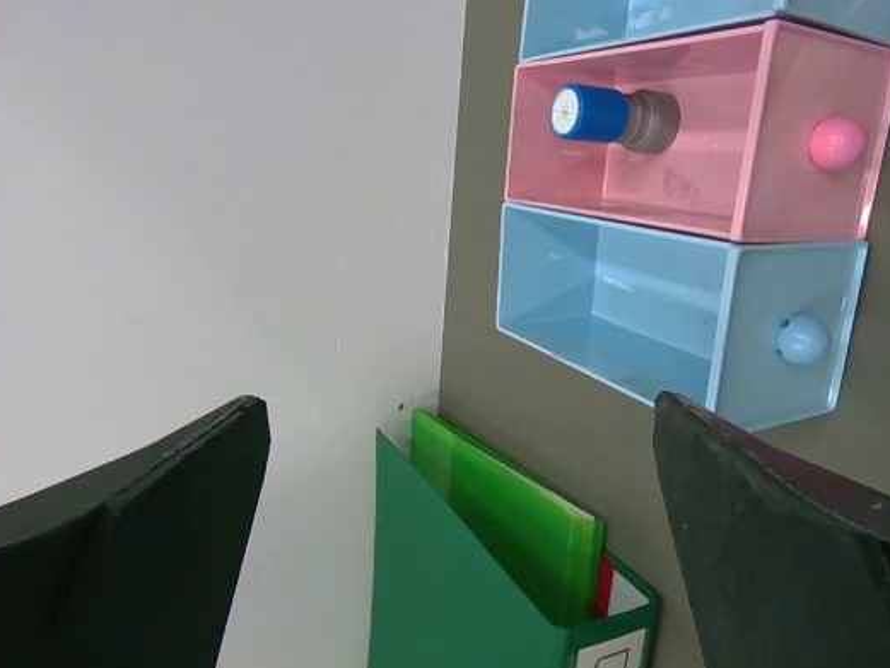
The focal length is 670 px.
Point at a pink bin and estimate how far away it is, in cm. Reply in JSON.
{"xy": [772, 161], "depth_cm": 23.3}
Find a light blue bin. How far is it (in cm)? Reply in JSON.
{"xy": [738, 328], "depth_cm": 24.1}
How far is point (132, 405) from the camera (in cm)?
50.3
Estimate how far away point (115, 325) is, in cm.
48.6
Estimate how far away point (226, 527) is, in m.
0.125
